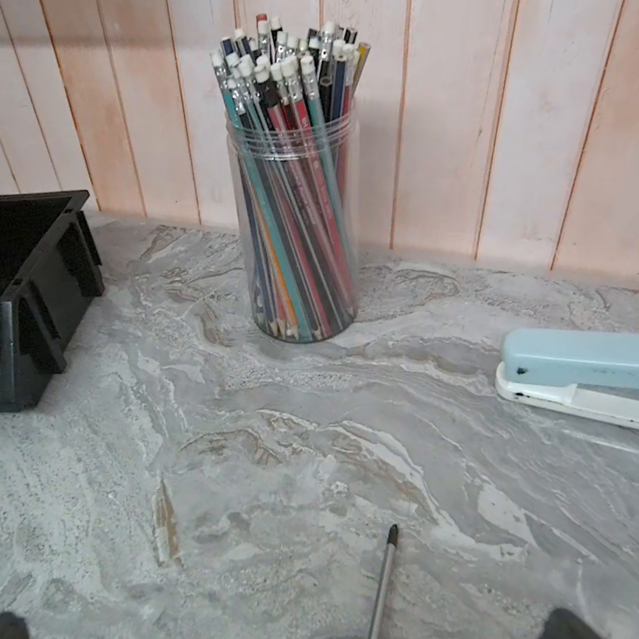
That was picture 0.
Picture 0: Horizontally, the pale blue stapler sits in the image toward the right.
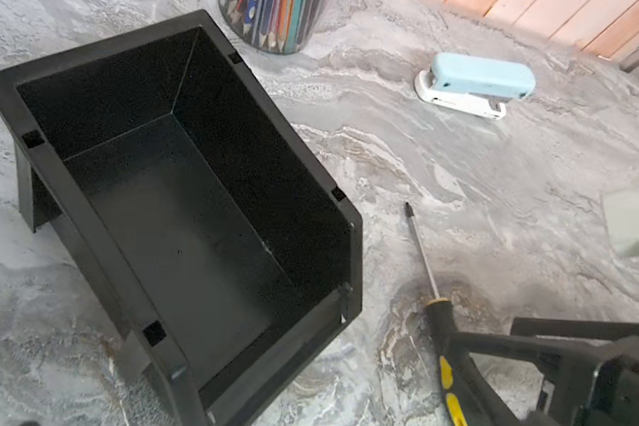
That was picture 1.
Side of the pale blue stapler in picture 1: right.
